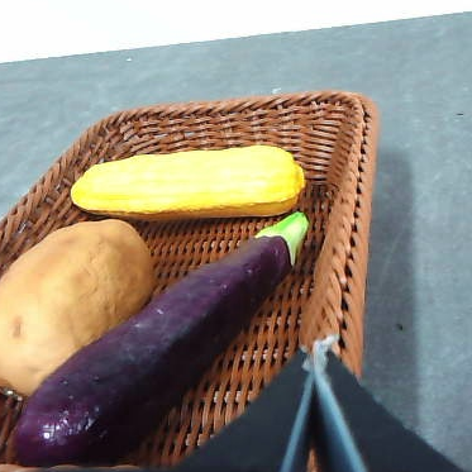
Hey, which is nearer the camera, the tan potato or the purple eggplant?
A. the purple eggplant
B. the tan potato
A. the purple eggplant
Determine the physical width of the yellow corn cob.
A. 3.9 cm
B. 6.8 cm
A. 3.9 cm
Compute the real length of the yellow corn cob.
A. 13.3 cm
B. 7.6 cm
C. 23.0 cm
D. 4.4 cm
A. 13.3 cm
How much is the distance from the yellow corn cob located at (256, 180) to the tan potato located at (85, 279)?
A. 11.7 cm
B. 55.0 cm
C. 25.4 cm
A. 11.7 cm
